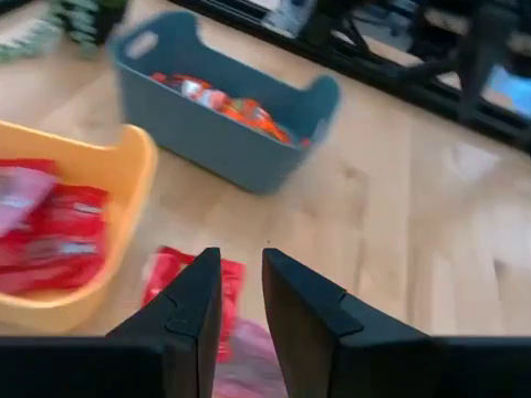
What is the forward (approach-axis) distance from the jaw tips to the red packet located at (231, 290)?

about 130 mm

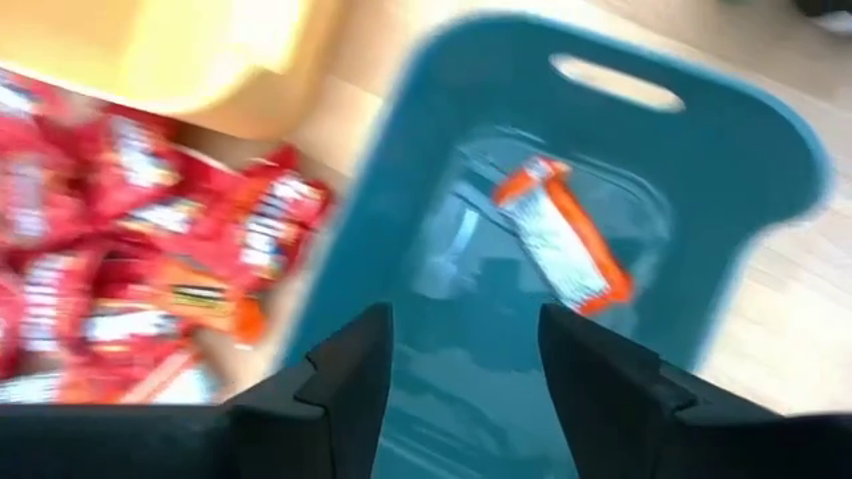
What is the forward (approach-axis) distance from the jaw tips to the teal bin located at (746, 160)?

about 62 mm

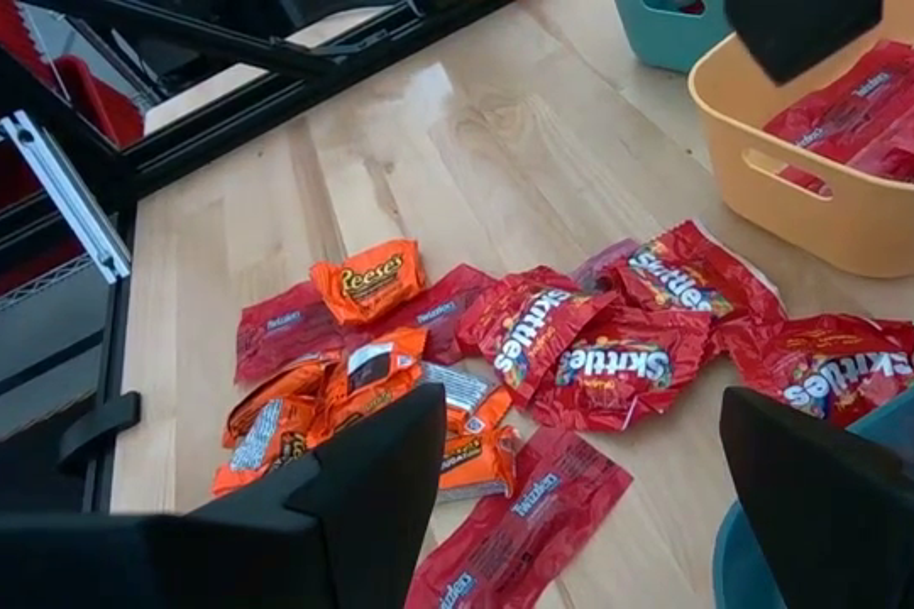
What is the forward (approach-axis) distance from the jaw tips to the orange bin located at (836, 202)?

about 141 mm

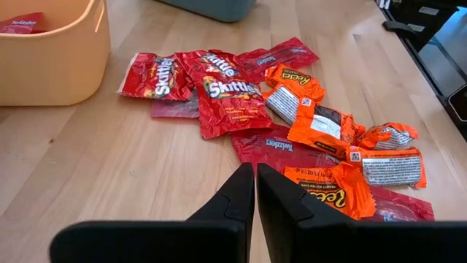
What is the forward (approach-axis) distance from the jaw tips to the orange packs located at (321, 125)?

about 111 mm

